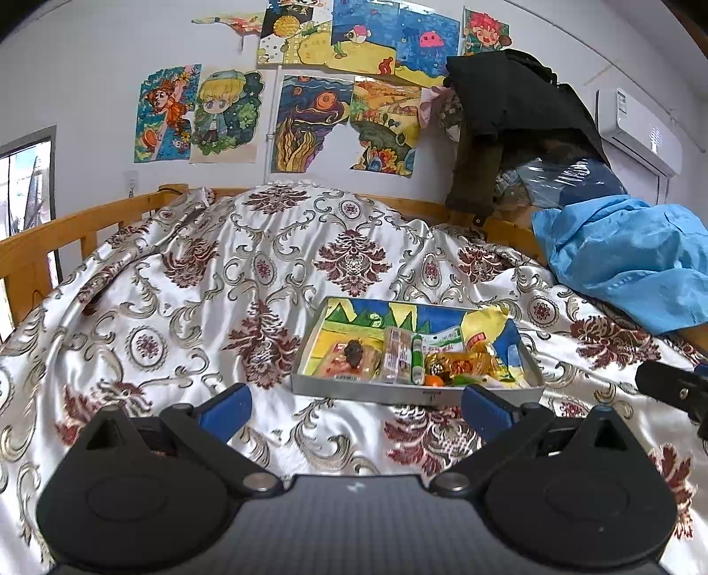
- Seen from the camera, which is farther off, pixel (330,507) or pixel (142,105)?
= pixel (142,105)
- Say the depth of pixel (210,92). Give it in centimeters. Digits only.
= 92.7
- need distance pixel (210,92) to pixel (142,105)
Give it in centimeters. Digits only.
= 29.7
- Compared with pixel (411,88), is pixel (225,384) closer to the camera? Reply YES or NO.
= YES
- Pick the nearer of pixel (114,288) and pixel (294,126).
= pixel (114,288)
- Determine the distance from pixel (225,384) to pixel (411,88). Give it in centimeters. Digits only.
= 119.4
